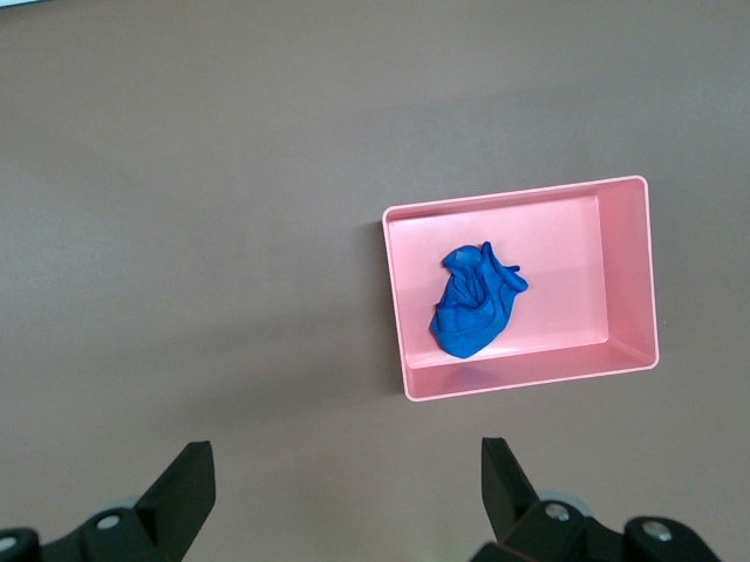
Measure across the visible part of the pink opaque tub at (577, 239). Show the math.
Physical size ≈ 33.1 cm
Edge pixels: (393, 305), (651, 271)
Apparent size = √((651 − 393)² + (305 − 271)²) = 260 px
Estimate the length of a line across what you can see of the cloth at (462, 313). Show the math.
Physical size ≈ 14.7 cm
Edge pixels: (443, 348), (495, 257)
Apparent size = √((495 − 443)² + (348 − 257)²) = 105 px
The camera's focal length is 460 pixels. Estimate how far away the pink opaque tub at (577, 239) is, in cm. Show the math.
Distance = focal length × physical size / apparent size = 460 × 33.1 / 260 = 58.6 cm
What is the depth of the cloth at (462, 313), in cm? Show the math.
Distance = focal length × physical size / apparent size = 460 × 14.7 / 105 = 64.4 cm
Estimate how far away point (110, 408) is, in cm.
65.7
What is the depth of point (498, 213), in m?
0.63
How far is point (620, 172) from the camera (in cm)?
62.9
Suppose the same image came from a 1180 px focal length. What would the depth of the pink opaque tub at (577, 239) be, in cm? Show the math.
Distance = focal length × physical size / apparent size = 1180 × 33.1 / 260 = 150.2 cm
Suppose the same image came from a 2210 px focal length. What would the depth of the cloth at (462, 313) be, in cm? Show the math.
Distance = focal length × physical size / apparent size = 2210 × 14.7 / 105 = 309.4 cm
